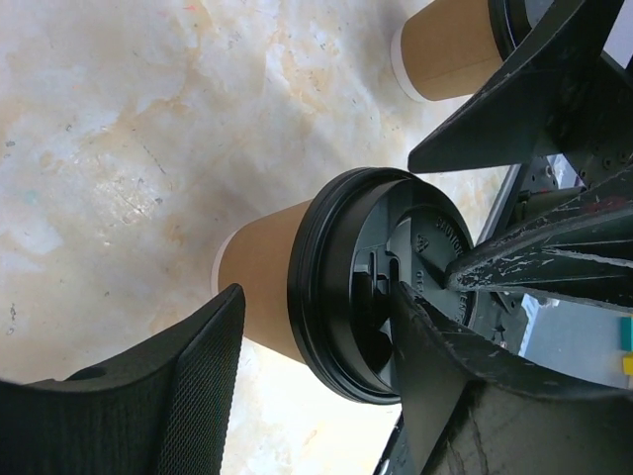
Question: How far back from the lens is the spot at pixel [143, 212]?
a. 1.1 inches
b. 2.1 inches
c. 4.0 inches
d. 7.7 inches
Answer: d. 7.7 inches

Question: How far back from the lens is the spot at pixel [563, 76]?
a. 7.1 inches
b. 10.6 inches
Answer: a. 7.1 inches

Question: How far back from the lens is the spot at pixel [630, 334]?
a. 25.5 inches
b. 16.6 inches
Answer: a. 25.5 inches

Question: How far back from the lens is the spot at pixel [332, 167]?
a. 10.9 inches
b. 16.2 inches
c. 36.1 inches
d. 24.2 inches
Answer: a. 10.9 inches

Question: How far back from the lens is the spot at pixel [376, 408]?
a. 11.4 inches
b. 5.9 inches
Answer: a. 11.4 inches

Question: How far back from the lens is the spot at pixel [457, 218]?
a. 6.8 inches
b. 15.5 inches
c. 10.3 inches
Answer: a. 6.8 inches

